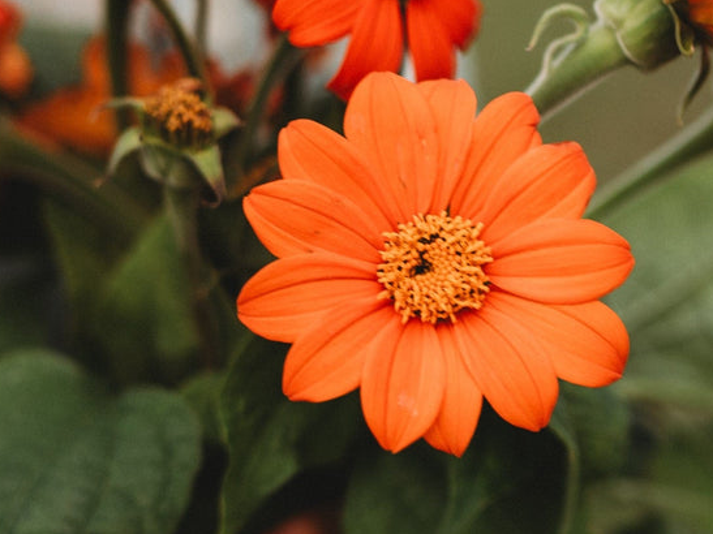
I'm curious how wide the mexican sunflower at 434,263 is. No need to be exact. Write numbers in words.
Seven centimetres.

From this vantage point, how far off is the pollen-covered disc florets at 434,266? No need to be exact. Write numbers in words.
Thirty-six centimetres.

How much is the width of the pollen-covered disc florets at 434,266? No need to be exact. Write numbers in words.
Two centimetres.

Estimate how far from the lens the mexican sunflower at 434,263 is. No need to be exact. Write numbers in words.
Thirty-six centimetres.

